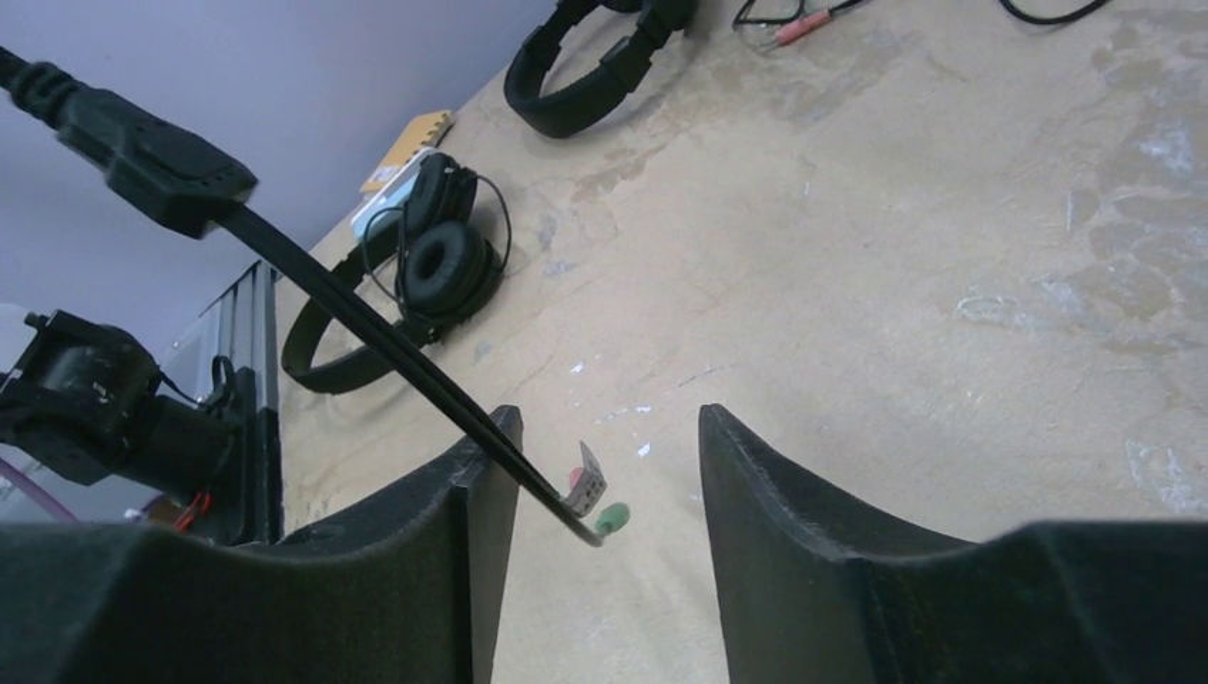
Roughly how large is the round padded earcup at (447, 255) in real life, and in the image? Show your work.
Physical size ≈ 6.4 cm
Edges: (419, 312), (463, 224)
Apparent size = √((463 − 419)² + (312 − 224)²) = 98 px
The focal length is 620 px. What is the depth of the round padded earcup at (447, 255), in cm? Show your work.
Distance = focal length × physical size ÷ apparent size = 620 × 6.4 ÷ 98 = 40.5 cm
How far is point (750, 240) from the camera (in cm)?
32.0
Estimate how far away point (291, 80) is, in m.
0.609
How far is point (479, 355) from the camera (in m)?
0.391
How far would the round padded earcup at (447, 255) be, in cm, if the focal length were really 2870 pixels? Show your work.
Distance = focal length × physical size ÷ apparent size = 2870 × 6.4 ÷ 98 = 187.4 cm
